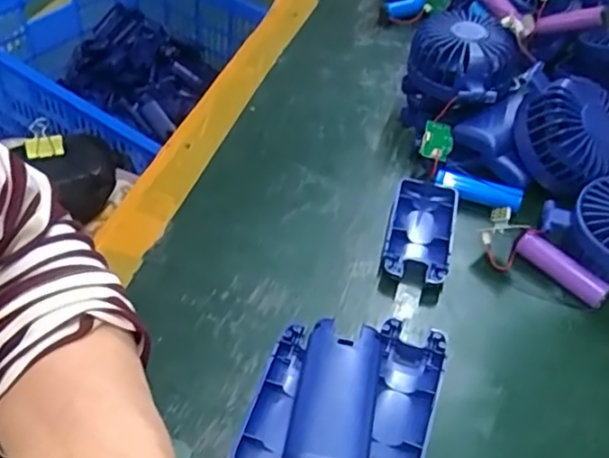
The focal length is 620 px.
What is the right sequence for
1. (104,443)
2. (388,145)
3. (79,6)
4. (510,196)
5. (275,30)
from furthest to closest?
(79,6)
(275,30)
(388,145)
(510,196)
(104,443)

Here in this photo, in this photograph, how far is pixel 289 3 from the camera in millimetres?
695

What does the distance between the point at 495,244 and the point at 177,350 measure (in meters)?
0.240

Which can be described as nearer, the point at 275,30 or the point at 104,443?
the point at 104,443

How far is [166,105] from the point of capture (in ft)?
4.421

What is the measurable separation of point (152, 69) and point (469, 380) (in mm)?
1256

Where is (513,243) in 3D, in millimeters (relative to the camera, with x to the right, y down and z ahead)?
(151, 11, 449)

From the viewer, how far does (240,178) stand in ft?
1.603

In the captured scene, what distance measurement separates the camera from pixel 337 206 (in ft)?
1.561

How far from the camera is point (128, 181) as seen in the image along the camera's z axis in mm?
794

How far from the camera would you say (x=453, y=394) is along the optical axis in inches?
14.57

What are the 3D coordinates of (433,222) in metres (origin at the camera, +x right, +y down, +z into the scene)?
(0.098, -0.005, 0.471)

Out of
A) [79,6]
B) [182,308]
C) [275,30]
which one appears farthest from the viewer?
[79,6]

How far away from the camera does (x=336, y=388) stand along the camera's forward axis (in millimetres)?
341

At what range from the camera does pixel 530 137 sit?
0.459m

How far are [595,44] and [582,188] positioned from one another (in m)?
0.184

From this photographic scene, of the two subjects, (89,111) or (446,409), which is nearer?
(446,409)

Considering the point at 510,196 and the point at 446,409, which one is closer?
the point at 446,409

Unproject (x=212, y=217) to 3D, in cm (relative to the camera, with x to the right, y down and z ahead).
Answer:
(-6.8, -0.8, 45.8)

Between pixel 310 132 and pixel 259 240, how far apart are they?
0.121m

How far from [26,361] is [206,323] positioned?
137mm

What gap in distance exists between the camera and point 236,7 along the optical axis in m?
1.358

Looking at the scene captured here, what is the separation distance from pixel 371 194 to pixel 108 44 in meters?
1.220
